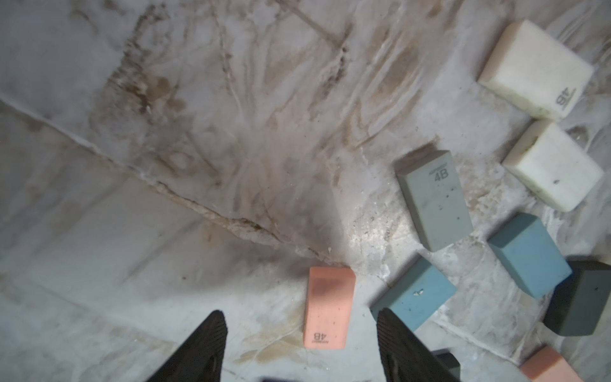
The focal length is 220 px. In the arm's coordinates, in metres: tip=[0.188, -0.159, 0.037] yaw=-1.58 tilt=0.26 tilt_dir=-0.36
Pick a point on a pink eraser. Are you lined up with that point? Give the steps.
Pink eraser: at (329, 307)
Spot straight below the gripper: (297, 279)
Offset right in the picture ≈ 0.017 m
Offset up in the picture ≈ -0.011 m
Picture right, in the arm's axes = (cos(yaw), sin(yaw)) = (cos(-1.58), sin(-1.58)) = (-0.009, -1.000)
Picture up, in the arm's axes = (-sin(yaw), cos(yaw)) = (1.000, -0.009)
Move = offset right × picture right + offset up × picture up = 0.017 × (-0.009, -1.000) + (-0.011) × (1.000, -0.009) = (-0.011, -0.017) m
Goal = tip + move = (0.188, -0.159) + (-0.011, -0.017) = (0.177, -0.176) m
Length of the move = √((-0.011)² + (-0.017)²) = 0.02025 m
Lined up (within 0.02 m)? 0.02025 ≥ 0.02, so no
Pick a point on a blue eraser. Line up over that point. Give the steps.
Blue eraser: at (413, 297)
Spot straight below the gripper: (297, 279)
Offset right in the picture ≈ 0.064 m
Offset up in the picture ≈ -0.007 m
Picture right, in the arm's axes = (cos(yaw), sin(yaw)) = (cos(-1.58), sin(-1.58)) = (-0.009, -1.000)
Picture up, in the arm's axes = (-sin(yaw), cos(yaw)) = (1.000, -0.009)
Move = offset right × picture right + offset up × picture up = 0.064 × (-0.009, -1.000) + (-0.007) × (1.000, -0.009) = (-0.008, -0.064) m
Goal = tip + move = (0.188, -0.159) + (-0.008, -0.064) = (0.180, -0.223) m
Length of the move = √((-0.008)² + (-0.064)²) = 0.064 m
Lined up to begin with (within 0.02 m)? 0.064 ≥ 0.02, so no
